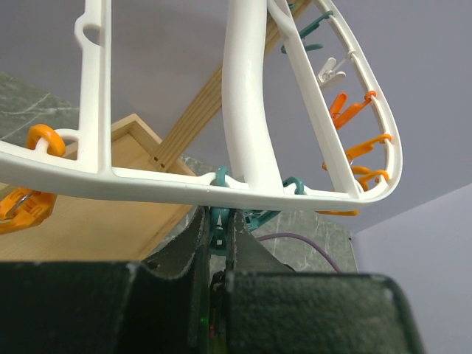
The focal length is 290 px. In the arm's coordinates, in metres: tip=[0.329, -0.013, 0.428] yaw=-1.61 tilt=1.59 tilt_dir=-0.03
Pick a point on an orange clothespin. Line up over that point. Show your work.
Orange clothespin: at (25, 208)
Spot straight below the gripper: (223, 213)
Offset right in the picture ≈ -0.080 m
Offset up in the picture ≈ -0.022 m
Picture right, in the arm's axes = (cos(yaw), sin(yaw)) = (cos(-1.61), sin(-1.61)) = (-0.039, -0.999)
Picture up, in the arm's axes = (-sin(yaw), cos(yaw)) = (0.999, -0.039)
Move = offset right × picture right + offset up × picture up = -0.080 × (-0.039, -0.999) + (-0.022) × (0.999, -0.039) = (-0.019, 0.081) m
New position = tip + move = (0.329, -0.013) + (-0.019, 0.081) = (0.310, 0.068) m
Distance to move = √((-0.019)² + 0.081²) = 0.083 m
Already lined up (within 0.02 m)? 0.083 ≥ 0.02, so no
